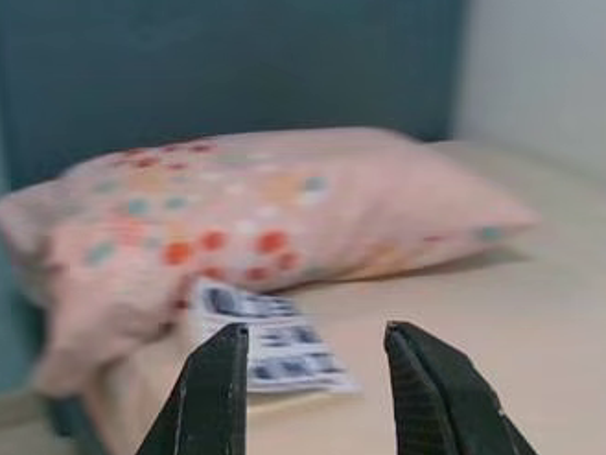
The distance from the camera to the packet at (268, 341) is 29.4 inches.
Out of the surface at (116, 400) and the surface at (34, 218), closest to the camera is the surface at (116, 400).
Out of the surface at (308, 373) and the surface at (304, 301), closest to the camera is the surface at (308, 373).
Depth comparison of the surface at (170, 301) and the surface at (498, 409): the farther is the surface at (170, 301).
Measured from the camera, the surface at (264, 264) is 31.4 inches away.
